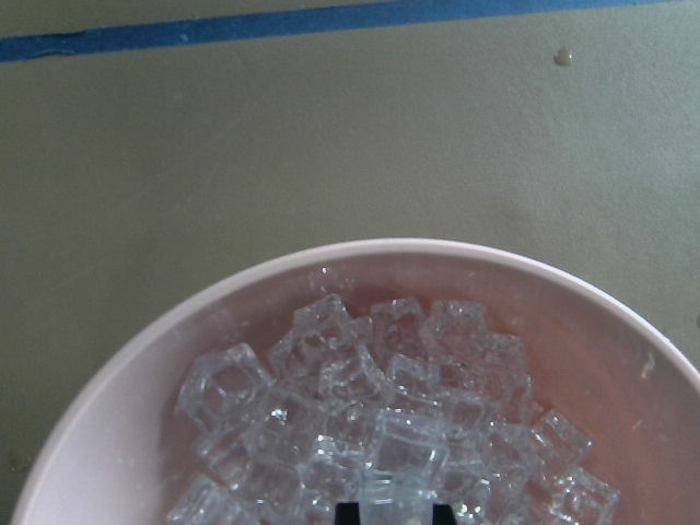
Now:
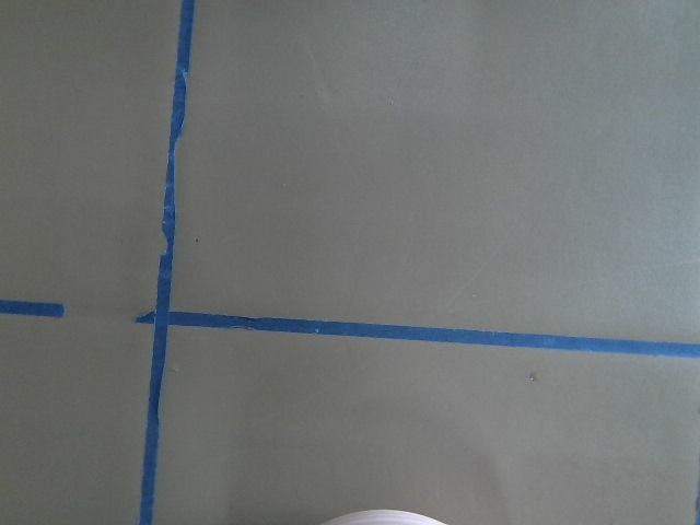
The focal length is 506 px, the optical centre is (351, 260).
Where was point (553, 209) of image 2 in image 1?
out of view
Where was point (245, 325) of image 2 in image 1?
[58, 49]
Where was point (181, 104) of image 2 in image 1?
out of view
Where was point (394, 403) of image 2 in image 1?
[337, 141]
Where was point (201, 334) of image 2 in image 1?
out of view
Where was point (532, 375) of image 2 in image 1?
[556, 58]
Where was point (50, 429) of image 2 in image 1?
out of view
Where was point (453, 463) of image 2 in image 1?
[450, 224]
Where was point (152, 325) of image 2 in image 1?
out of view
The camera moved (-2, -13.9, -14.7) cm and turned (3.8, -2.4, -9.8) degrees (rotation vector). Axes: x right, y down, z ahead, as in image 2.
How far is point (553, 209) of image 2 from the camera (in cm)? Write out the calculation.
Match in image 1: out of view, so can't triangulate
Depth: about 36.7 cm
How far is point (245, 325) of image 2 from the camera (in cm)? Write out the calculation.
Match in image 1: (58, 49)
Lens distortion: small
Corrected for the turn = (58, 49) rotated by (-3.8, 2.4, 9.8) degrees = (128, 49)
Disparity in y = 49 - 325 = -276 px
Pixels from centre = 49 - 260 = -211 px
Depth = (focal length * move down - pixels from centre * move ahead) / disparity = (506 * (-13.9) - (-211) * (-14.7)) / (-276) = (-7033.4 - 3101.7) / (-276) = -10135.1 / (-276) = 36.7 cm
